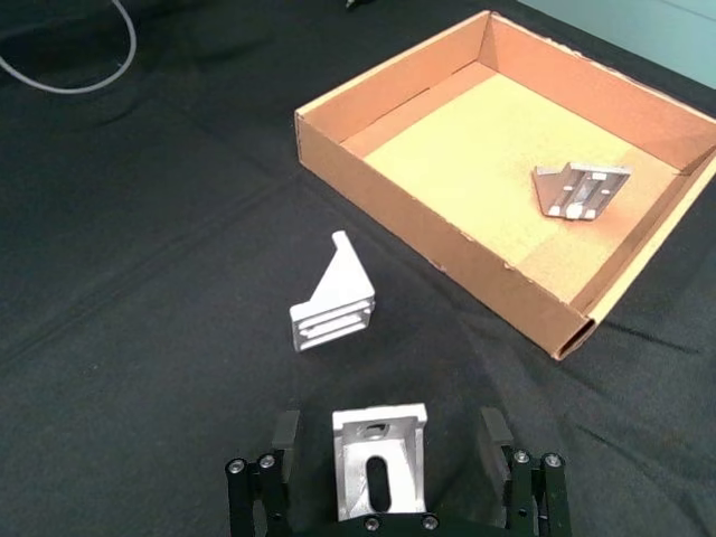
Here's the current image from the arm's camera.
Distance of pixel column 243, row 241 from camera < 0.42 meters? Return a boolean.

true

What's the camera's distance to pixel column 254, row 20?

0.398 meters

For this image, determine the depth of pixel column 610, row 502.

0.187 meters

If I'm looking through this camera, how far away is pixel column 557, row 247?

0.263 meters

distance from camera to pixel column 246, row 451?

0.191 meters

Let me know the depth of pixel column 78, row 407.

0.198 meters

